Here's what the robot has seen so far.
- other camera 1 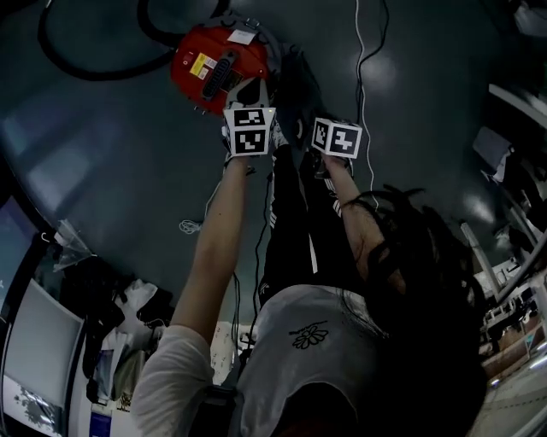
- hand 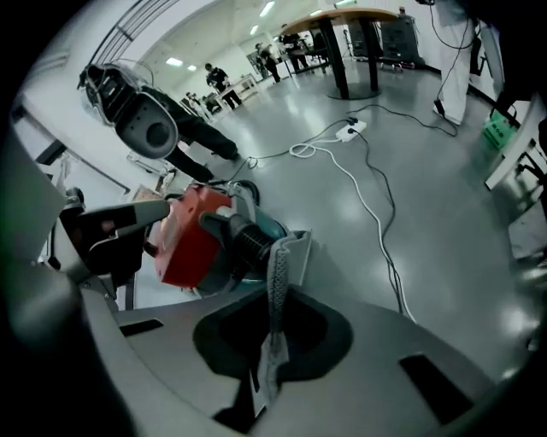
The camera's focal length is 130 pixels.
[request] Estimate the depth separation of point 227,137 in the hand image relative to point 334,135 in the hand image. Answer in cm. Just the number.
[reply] 78.8
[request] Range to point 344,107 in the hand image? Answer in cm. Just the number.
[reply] 81.8
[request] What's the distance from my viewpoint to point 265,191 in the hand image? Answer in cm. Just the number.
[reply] 76.3
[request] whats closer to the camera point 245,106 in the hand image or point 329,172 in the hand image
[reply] point 329,172 in the hand image
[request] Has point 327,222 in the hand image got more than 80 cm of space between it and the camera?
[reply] No
